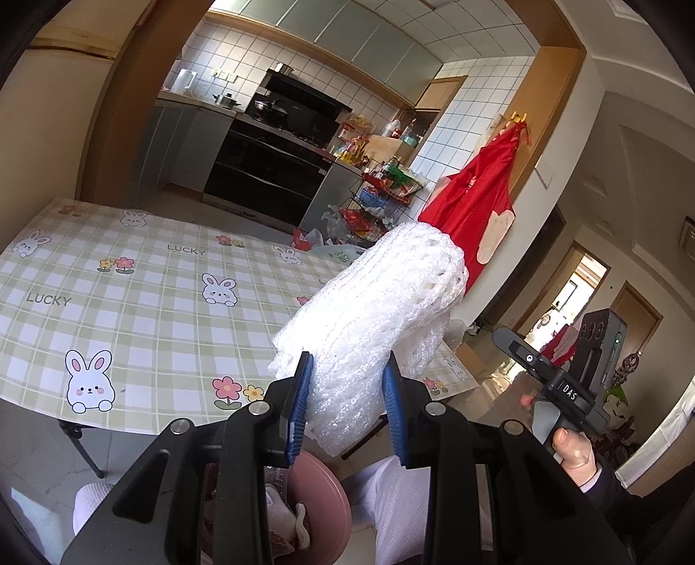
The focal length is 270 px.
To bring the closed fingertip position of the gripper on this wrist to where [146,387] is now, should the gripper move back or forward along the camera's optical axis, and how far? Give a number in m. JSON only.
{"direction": "forward", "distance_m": 0.118}

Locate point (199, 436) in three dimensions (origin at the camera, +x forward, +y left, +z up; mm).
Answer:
(62, 44, -44)

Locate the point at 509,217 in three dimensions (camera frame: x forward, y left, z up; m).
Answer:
(1.013, -0.740, 0.322)

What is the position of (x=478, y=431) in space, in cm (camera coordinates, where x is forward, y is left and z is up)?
(6.8, -4.2, -4.5)

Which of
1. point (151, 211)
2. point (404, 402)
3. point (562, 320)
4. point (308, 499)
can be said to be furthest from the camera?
point (562, 320)

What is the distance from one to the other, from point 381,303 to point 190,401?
0.297 metres

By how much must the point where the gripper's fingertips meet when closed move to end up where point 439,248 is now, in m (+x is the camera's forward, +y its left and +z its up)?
(0.002, -0.049, 0.056)

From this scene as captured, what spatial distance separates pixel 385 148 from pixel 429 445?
7.765 feet

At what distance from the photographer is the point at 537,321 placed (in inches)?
149.41

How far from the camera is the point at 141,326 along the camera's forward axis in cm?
31.2

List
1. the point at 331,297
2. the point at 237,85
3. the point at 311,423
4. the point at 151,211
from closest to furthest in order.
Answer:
the point at 311,423 → the point at 331,297 → the point at 151,211 → the point at 237,85

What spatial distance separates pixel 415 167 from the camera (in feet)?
6.149

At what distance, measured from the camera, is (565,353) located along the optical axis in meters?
2.691

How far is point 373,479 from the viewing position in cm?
48.4

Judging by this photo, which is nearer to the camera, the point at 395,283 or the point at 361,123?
the point at 395,283

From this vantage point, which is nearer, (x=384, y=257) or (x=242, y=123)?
(x=384, y=257)

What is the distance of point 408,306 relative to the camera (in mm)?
119

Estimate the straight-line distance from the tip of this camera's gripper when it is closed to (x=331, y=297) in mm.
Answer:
31

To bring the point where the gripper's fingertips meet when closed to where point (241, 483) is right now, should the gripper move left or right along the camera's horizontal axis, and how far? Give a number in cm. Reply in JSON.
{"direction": "left", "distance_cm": 2.4}

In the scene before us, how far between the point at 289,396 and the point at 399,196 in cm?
184.0

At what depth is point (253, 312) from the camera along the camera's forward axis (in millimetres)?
490

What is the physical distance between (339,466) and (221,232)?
2.797 feet

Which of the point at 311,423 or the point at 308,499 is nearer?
the point at 311,423

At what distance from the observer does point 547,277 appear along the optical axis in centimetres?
350.1

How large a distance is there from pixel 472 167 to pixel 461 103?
1.080 m

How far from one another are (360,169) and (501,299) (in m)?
3.017

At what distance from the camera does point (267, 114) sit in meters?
1.818
